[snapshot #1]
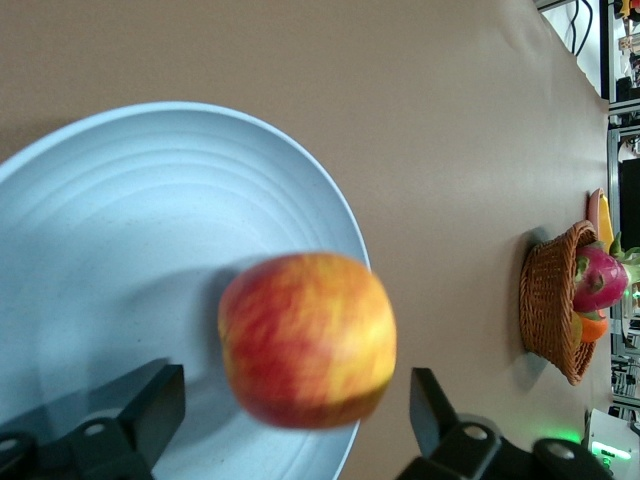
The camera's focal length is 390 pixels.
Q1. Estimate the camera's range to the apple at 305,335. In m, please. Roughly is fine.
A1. about 0.13 m

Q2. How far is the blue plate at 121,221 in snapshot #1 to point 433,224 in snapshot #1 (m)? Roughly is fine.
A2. about 0.27 m

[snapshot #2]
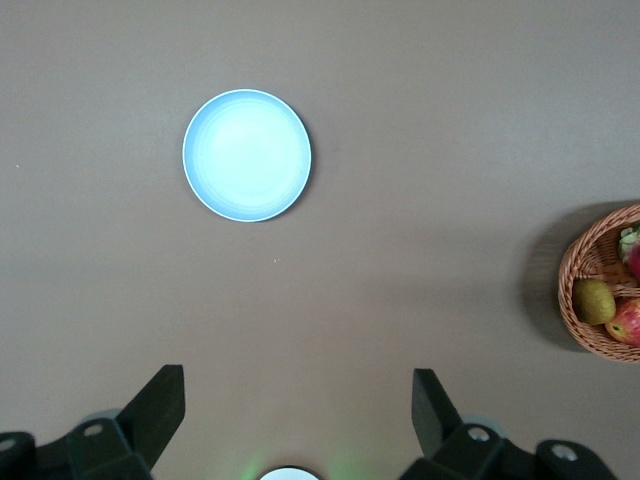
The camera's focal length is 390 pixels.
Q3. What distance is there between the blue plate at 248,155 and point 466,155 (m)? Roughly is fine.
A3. about 0.34 m

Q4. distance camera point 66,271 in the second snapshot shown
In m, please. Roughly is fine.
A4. about 0.66 m

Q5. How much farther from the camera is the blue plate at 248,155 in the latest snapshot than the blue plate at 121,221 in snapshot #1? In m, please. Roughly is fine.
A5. 0.46 m

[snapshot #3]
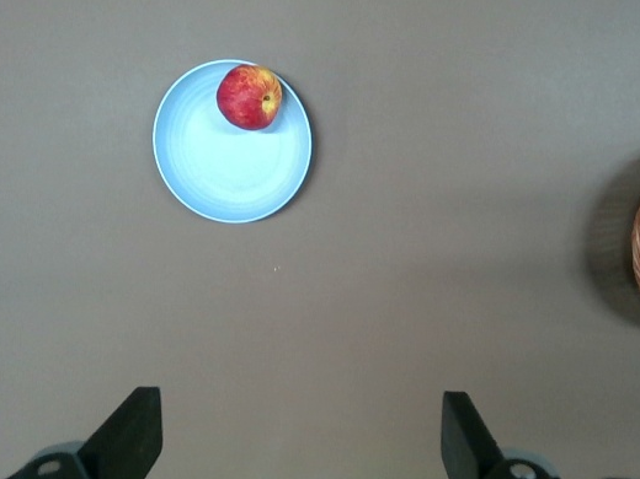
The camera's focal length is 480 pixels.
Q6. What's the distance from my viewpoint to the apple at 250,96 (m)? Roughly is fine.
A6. about 0.54 m

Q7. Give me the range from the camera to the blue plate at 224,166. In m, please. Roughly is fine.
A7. about 0.62 m

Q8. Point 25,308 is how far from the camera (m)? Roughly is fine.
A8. about 0.69 m

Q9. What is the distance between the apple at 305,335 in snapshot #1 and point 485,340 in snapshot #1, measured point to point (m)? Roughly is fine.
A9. about 0.39 m

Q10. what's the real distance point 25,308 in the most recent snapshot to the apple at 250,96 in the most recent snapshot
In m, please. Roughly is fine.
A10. about 0.45 m

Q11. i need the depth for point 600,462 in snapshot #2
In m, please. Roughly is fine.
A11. about 0.09 m

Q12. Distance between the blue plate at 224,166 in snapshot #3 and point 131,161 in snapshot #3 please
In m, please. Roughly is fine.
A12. about 0.13 m

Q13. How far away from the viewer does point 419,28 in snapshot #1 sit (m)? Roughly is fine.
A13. about 0.34 m

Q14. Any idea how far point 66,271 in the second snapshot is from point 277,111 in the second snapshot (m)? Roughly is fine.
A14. about 0.45 m

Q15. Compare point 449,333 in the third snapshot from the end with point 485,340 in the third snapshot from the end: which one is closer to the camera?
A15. point 449,333 in the third snapshot from the end

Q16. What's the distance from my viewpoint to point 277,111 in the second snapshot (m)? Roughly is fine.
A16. about 0.59 m

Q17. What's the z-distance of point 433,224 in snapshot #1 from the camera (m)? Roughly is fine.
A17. about 0.35 m

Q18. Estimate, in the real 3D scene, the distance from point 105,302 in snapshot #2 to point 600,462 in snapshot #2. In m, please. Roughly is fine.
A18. about 0.73 m

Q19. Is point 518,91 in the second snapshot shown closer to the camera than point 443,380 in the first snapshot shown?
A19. no

